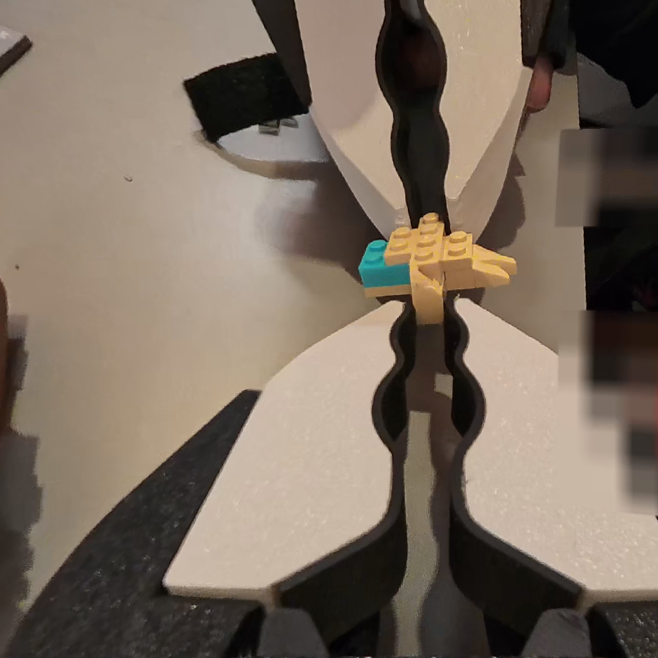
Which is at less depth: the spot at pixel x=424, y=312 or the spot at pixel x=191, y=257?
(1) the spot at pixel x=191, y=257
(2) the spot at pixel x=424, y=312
(2)
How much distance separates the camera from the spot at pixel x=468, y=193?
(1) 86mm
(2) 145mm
(2)
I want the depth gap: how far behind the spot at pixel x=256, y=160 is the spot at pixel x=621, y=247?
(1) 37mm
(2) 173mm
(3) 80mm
(3)
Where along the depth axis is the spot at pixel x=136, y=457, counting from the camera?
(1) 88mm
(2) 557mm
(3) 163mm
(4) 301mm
(3)
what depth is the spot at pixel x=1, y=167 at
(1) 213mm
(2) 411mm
(1)
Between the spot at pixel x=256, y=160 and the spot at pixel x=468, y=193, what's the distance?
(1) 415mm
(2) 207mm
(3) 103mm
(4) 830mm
(3)
